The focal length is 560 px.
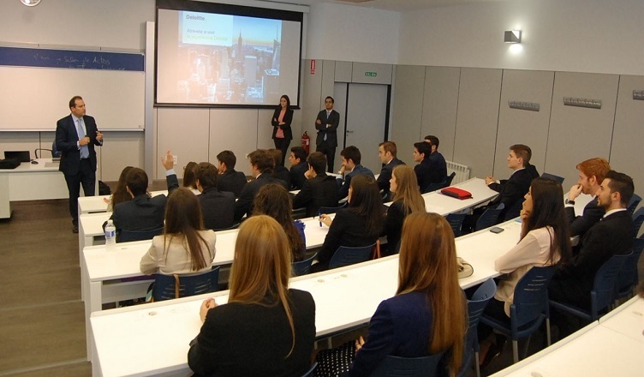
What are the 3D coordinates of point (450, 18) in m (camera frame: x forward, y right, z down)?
(9.71, 2.22, -2.95)

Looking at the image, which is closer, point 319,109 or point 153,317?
point 153,317

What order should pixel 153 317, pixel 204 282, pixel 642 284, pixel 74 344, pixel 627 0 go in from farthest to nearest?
pixel 627 0, pixel 74 344, pixel 204 282, pixel 153 317, pixel 642 284

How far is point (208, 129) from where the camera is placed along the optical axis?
1002 cm

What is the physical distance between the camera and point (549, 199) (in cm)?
345

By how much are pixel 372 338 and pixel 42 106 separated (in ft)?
25.3

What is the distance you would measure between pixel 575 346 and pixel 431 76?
8.08 m

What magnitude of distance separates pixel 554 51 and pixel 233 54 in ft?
17.4

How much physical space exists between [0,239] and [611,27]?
25.7 ft

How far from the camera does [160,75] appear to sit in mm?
9359

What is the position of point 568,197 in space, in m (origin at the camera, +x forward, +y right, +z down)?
(5.35, 2.35, 0.09)

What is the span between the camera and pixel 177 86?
31.3 ft

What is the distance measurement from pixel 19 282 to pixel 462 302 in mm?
4454

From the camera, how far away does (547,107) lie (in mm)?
8031

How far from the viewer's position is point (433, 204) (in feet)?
18.7

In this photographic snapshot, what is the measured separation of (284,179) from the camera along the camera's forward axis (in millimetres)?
6215

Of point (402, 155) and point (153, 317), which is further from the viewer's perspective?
point (402, 155)

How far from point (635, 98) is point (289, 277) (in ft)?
20.7

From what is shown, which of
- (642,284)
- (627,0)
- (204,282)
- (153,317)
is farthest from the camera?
(627,0)

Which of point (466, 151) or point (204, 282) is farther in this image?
point (466, 151)

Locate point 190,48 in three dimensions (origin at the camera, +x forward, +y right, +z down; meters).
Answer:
(9.52, -2.24, -2.38)

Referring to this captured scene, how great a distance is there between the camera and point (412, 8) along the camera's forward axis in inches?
405

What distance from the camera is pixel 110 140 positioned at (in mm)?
9148
